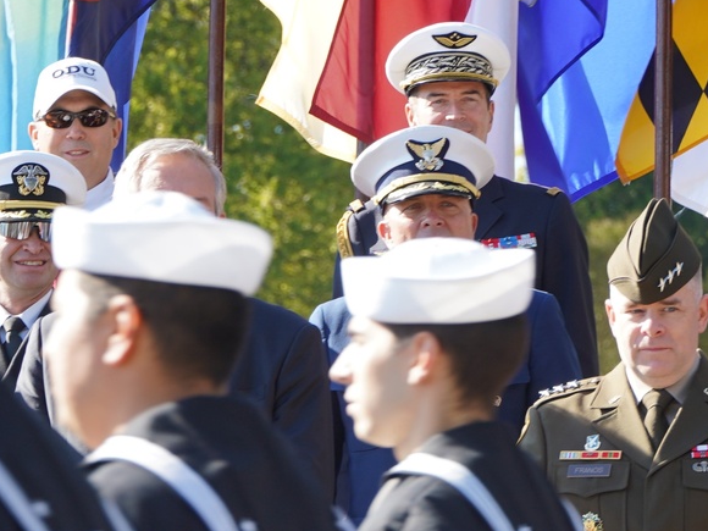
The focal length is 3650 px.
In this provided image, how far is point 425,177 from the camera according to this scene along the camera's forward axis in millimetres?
11440

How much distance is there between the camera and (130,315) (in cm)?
523

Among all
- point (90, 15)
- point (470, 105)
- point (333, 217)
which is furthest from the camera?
point (333, 217)

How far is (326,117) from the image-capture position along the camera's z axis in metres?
16.5

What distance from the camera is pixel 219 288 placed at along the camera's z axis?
5.37 metres

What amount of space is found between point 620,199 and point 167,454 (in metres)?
54.4

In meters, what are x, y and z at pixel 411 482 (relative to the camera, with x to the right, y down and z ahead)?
(0.10, 0.37, 6.18)

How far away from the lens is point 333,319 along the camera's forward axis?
11.7 metres

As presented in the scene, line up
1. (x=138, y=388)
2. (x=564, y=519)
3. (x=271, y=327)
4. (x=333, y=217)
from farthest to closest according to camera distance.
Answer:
1. (x=333, y=217)
2. (x=271, y=327)
3. (x=564, y=519)
4. (x=138, y=388)

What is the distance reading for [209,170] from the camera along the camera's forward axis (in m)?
11.1

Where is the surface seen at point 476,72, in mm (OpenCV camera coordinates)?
(433, -681, 12881)

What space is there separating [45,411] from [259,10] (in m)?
31.5

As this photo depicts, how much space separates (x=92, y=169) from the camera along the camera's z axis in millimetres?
13060

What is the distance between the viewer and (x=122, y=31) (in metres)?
16.2

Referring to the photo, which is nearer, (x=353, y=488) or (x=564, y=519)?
(x=564, y=519)

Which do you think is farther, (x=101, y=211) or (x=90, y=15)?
(x=90, y=15)

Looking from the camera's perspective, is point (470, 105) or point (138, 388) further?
point (470, 105)

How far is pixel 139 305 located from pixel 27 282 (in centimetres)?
597

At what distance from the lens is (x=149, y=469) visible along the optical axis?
202 inches

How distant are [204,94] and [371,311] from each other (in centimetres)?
3339

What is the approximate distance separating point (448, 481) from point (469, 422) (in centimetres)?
33

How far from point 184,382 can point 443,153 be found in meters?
6.32

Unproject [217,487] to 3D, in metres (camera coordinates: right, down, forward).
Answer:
(-0.19, 0.31, 5.16)
